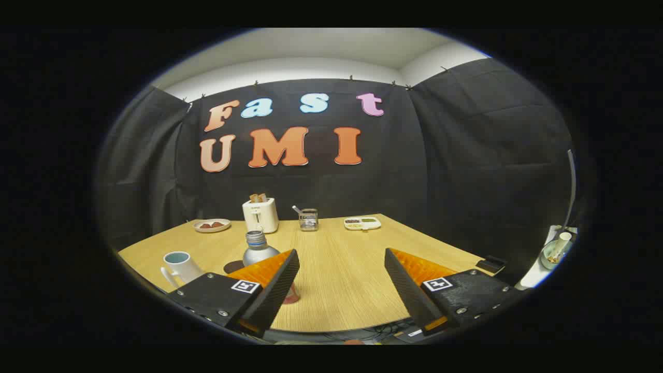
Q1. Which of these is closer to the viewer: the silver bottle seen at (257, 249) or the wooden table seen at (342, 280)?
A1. the silver bottle

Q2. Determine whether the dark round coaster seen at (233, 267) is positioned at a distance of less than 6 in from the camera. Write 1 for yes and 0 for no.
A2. 0

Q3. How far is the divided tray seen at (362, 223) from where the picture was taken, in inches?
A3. about 28.1 in

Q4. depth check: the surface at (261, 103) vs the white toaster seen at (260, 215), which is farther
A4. the surface at (261, 103)

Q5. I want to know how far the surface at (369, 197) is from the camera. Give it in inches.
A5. about 38.8 in

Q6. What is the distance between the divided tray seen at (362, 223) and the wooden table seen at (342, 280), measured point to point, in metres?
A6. about 0.407 m

